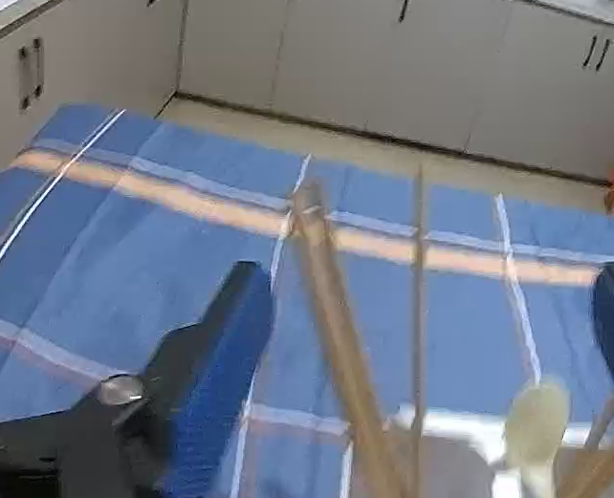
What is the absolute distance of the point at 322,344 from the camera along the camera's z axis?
25.8cm

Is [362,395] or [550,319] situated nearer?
[362,395]

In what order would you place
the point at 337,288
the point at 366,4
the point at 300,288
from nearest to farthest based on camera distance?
the point at 337,288 < the point at 300,288 < the point at 366,4

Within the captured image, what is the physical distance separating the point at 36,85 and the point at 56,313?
0.89 meters

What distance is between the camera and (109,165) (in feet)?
1.82

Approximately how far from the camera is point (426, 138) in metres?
2.28

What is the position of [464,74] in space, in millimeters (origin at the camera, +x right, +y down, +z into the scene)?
(589, -656, 2088)

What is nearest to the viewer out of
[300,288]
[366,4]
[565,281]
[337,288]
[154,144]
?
[337,288]

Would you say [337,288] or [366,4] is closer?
[337,288]

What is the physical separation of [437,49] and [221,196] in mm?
1727

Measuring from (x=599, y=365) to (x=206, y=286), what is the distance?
329 millimetres

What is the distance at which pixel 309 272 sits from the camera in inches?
9.86

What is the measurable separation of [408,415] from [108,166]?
0.40 m

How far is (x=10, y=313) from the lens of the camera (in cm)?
39.7

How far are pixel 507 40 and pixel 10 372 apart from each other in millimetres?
2058

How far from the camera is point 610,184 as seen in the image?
2.31 metres

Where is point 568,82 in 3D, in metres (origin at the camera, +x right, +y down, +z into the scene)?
(1.009, -0.629, 2.049)

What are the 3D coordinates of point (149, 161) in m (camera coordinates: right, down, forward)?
(-0.160, -0.082, 0.576)

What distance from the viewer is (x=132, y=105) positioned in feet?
5.86

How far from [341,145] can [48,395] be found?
198.4cm

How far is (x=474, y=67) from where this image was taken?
206.4 centimetres

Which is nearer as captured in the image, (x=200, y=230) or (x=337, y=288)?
(x=337, y=288)

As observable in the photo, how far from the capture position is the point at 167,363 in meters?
0.09
